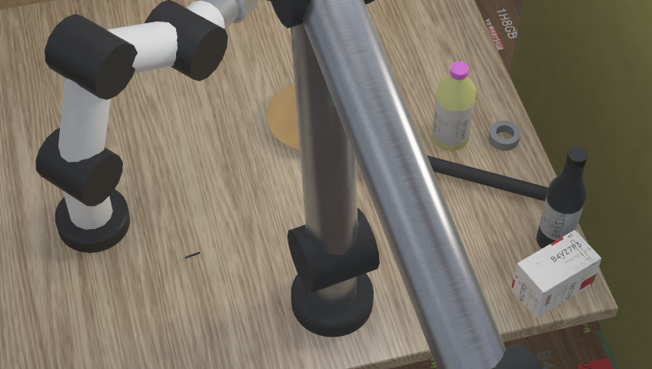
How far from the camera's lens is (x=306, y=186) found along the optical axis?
67.36 inches

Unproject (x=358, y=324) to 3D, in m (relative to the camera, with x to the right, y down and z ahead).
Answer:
(0.051, 0.219, 1.923)

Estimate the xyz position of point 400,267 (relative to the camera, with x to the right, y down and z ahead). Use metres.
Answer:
(0.081, 0.092, 1.342)

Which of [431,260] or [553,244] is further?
[553,244]

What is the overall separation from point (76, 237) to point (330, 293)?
0.44 meters

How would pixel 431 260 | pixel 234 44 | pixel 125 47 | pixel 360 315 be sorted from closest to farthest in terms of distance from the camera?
pixel 431 260 < pixel 125 47 < pixel 360 315 < pixel 234 44

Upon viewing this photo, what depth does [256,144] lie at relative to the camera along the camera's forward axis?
7.098 feet

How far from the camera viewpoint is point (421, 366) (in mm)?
2631

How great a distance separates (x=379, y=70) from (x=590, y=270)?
0.71 meters

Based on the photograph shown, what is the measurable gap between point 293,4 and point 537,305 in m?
0.75

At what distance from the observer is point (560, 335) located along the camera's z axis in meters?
2.68

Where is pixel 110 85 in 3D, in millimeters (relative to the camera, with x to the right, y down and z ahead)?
(-317, -145, 1798)

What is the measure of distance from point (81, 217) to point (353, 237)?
0.48 m

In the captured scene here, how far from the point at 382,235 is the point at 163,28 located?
0.51 metres

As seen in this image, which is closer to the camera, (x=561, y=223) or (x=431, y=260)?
(x=431, y=260)

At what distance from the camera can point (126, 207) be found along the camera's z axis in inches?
80.29

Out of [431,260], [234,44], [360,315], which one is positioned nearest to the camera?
[431,260]

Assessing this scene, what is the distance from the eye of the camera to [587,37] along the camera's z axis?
2.44 metres

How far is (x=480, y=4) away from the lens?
10.786 ft

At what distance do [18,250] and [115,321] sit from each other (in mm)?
220

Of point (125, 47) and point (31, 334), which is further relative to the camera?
point (31, 334)

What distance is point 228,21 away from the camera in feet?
6.45

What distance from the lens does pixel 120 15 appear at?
2.35m
